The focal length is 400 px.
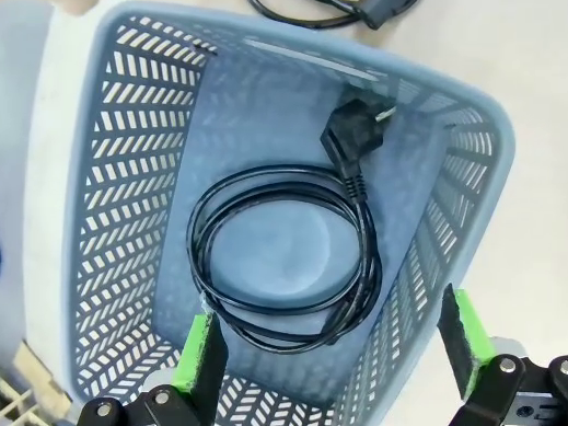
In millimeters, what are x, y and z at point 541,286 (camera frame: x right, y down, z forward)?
(211, 59, 274)

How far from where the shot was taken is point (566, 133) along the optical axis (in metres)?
0.244

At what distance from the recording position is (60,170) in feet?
5.179

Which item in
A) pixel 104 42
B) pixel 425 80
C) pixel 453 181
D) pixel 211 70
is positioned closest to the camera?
pixel 425 80

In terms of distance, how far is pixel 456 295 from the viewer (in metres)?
0.130

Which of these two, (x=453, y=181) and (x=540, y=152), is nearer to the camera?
(x=453, y=181)

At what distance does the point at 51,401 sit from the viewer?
201.3 centimetres

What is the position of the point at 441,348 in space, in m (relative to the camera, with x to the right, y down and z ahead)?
(0.136, 0.116, 0.310)

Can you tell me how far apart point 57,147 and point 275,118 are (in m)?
1.622

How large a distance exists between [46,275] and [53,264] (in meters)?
0.100

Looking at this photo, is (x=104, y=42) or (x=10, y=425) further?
(x=10, y=425)

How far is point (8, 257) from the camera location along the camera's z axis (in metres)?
1.848

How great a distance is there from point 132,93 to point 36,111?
5.619 feet

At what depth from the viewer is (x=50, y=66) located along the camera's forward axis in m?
1.470

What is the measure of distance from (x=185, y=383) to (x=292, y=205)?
0.223 meters

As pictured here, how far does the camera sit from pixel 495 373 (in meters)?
0.086

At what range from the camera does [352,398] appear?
0.277 metres

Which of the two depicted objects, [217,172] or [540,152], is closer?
[540,152]

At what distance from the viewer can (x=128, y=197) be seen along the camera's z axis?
0.278 metres

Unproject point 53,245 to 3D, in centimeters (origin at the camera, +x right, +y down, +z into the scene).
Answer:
(-112.3, 15.5, 170.5)

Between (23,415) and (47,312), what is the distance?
903 mm

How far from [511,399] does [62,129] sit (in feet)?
5.963

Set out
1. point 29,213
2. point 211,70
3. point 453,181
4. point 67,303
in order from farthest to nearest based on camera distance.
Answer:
point 29,213
point 211,70
point 67,303
point 453,181
